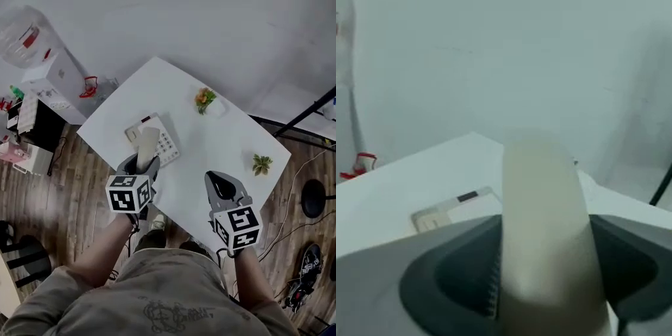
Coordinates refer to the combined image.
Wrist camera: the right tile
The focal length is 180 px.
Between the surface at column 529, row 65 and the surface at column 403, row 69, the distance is 55.0 centimetres.
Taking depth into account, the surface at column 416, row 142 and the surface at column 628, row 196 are 134.1 centimetres apart.
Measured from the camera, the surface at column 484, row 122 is 80.4 centimetres away.
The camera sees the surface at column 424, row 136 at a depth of 84.8 centimetres.
